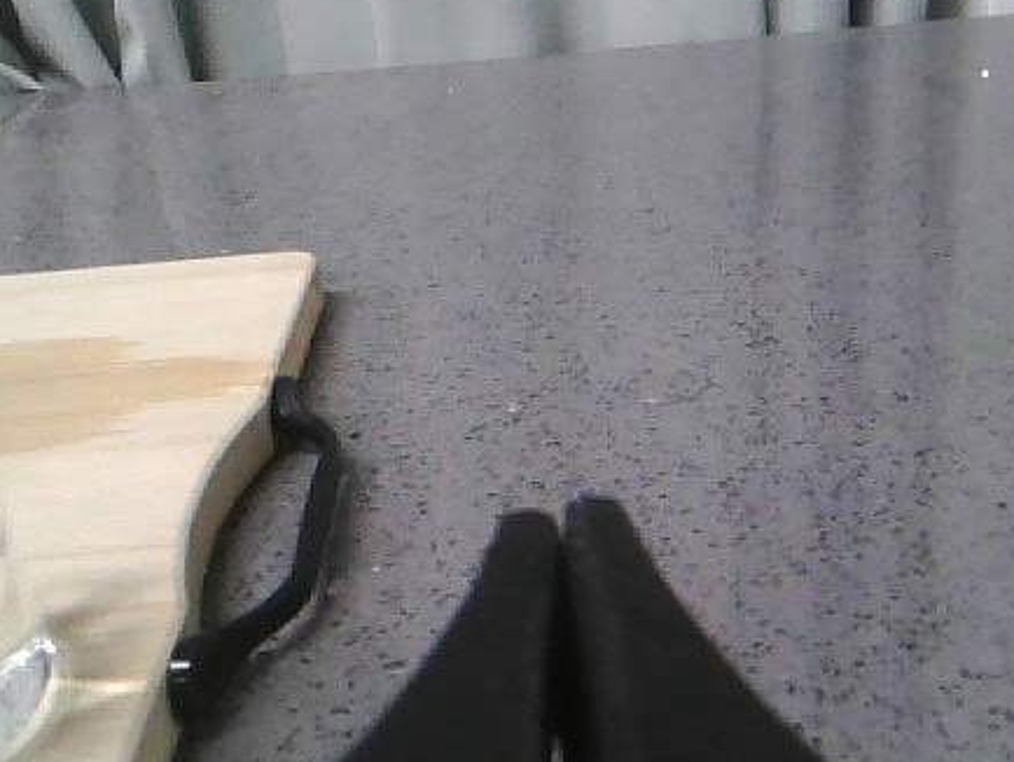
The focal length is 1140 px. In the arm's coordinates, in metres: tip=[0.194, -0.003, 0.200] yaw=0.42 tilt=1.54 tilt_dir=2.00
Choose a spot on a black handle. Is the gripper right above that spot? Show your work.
Black handle: at (267, 548)
Where the gripper would land: below the image
Offset right in the image ≈ -0.079 m
Offset up in the image ≈ 0.127 m
Image right, in the arm's axes = (cos(yaw), sin(yaw)) = (cos(0.42), sin(0.42)) = (0.913, 0.408)
Image up, in the arm's axes = (-sin(yaw), cos(yaw)) = (-0.408, 0.913)
Move = offset right · image right + offset up · image up = -0.079 · (0.913, 0.408) + 0.127 · (-0.408, 0.913) = (-0.124, 0.084) m
New position = tip + move = (0.194, -0.003) + (-0.124, 0.084) = (0.070, 0.081) m
Length of the move = √((-0.124)² + 0.084²) = 0.150 m
Lined up (within 0.02 m)? 0.150 ≥ 0.02, so no
